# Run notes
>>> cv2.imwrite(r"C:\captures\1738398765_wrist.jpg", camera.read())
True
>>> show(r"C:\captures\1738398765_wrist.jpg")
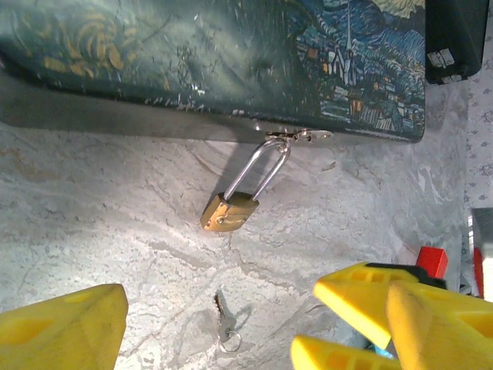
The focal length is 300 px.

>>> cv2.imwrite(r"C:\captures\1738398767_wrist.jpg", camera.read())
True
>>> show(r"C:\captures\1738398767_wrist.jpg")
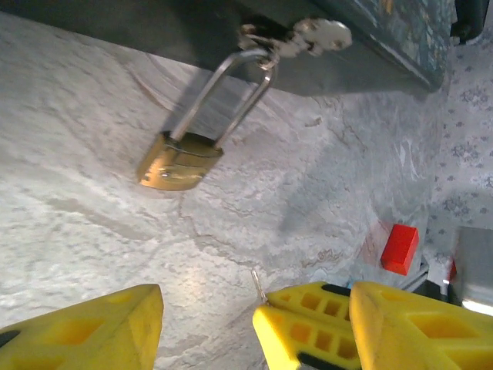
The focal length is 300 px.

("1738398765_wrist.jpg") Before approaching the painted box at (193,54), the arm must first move 1.8 cm left and 6.7 cm up.
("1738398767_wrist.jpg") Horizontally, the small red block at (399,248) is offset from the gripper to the right.
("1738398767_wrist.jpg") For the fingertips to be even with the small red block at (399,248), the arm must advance 27.3 cm.
